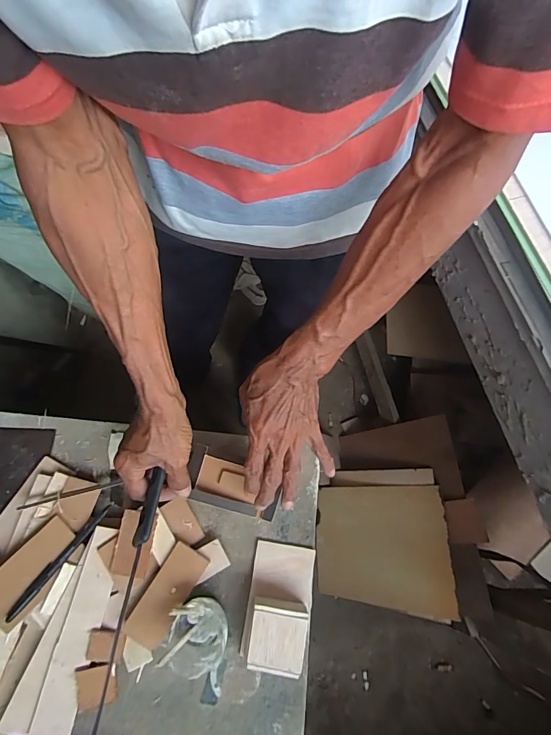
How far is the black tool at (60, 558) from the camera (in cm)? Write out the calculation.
Edges: (111, 504), (5, 621)
True size across the view ≈ 18.2 cm
Apparent size = √((111 - 5)² + (621 - 504)²) = 158 px
Focal length ≈ 400 px
Depth = focal length × true size / apparent size = 400 × 18.2 / 158 = 46.1 cm
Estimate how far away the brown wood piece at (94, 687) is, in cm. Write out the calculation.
Edges: (95, 665), (95, 709)
True size across the view ≈ 5.0 cm
Apparent size = 709 - 665 = 44 px
Depth = focal length × true size / apparent size = 400 × 5.0 / 44 = 45.5 cm
